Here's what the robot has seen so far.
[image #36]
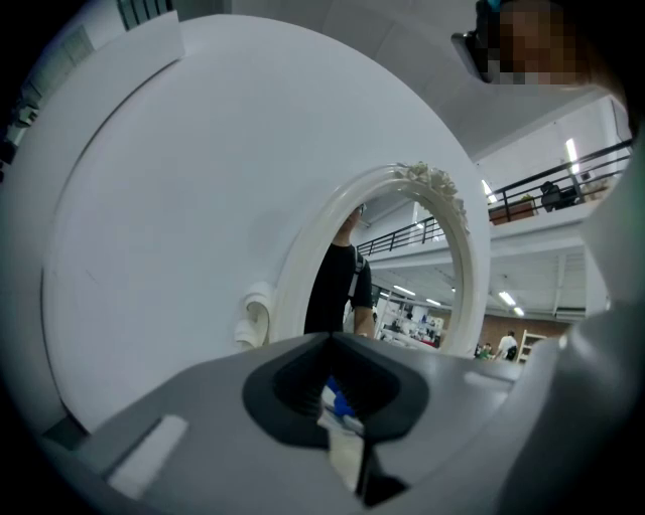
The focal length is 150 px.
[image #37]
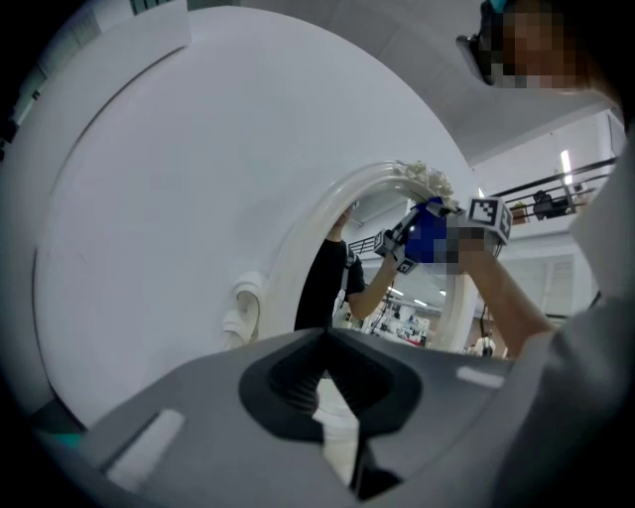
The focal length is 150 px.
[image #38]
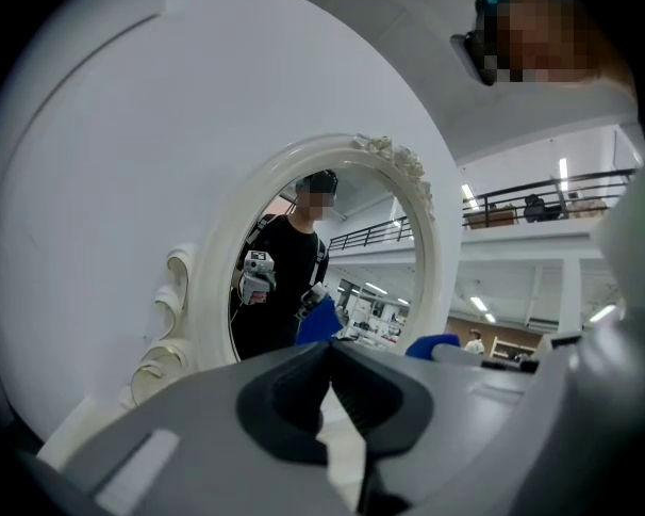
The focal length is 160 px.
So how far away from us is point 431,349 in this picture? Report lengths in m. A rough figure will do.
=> Approximately 0.16 metres.
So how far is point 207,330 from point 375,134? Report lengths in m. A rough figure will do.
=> Around 0.51 metres, point to point.
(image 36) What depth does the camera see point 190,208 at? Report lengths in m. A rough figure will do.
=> That's 0.20 metres.
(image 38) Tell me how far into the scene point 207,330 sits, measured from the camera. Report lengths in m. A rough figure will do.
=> About 0.18 metres from the camera.
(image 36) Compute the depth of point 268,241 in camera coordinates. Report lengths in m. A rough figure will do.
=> I'd say 0.23 metres.
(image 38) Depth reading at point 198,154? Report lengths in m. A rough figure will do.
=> I'd estimate 0.19 metres.
